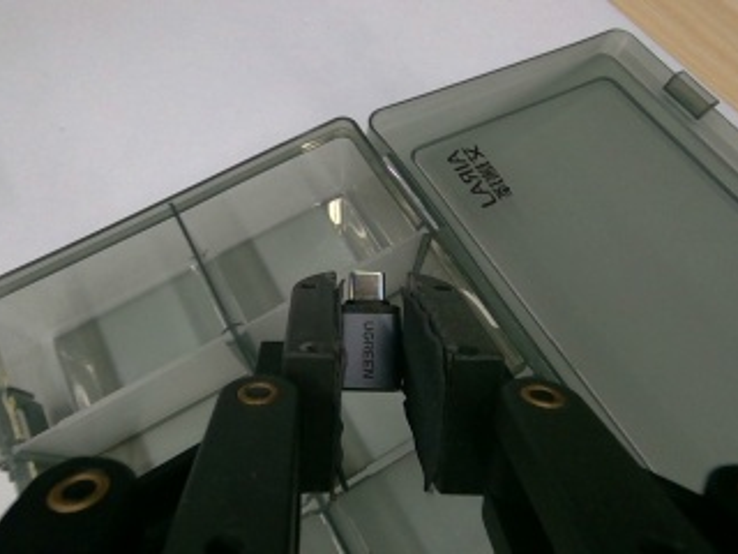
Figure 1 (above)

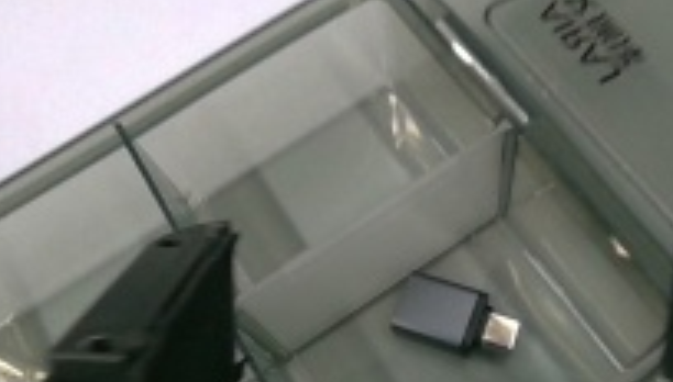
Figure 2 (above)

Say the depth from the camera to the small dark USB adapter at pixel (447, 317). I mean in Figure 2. About 154 millimetres
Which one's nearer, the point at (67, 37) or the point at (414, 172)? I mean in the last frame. The point at (414, 172)
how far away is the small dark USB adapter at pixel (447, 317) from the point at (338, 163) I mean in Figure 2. About 51 millimetres
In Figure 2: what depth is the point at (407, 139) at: About 183 millimetres
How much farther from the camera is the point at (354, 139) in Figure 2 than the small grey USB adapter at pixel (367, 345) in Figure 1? 95 millimetres
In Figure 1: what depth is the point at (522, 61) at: About 211 millimetres
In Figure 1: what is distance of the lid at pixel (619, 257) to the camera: About 193 millimetres
